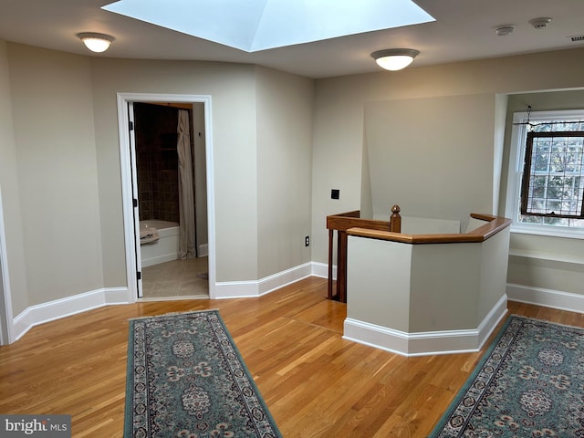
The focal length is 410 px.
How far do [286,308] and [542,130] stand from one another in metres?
3.24

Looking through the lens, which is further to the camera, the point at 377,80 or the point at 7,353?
the point at 377,80

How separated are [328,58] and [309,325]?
248 centimetres

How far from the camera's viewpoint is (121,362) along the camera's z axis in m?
3.07

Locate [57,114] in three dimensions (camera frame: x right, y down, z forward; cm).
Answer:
(-213, -95, 376)

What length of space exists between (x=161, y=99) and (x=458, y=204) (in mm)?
3210

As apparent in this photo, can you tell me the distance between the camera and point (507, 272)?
173 inches

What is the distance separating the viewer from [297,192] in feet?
16.4

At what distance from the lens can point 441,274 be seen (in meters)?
3.11

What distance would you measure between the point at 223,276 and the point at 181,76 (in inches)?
81.5

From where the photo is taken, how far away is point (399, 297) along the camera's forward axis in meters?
3.15

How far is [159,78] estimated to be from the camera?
4.03 meters

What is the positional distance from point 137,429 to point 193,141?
4.59m

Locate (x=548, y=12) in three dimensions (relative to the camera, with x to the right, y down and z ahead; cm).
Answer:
(161, -129, 260)

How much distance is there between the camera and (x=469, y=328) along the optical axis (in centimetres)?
321

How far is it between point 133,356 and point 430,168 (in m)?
3.31

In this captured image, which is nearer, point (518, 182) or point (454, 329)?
point (454, 329)

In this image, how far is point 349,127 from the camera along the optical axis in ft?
15.8

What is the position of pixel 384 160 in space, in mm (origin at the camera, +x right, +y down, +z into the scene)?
(1036, -658, 4641)

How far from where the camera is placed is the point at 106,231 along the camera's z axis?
4.18 meters
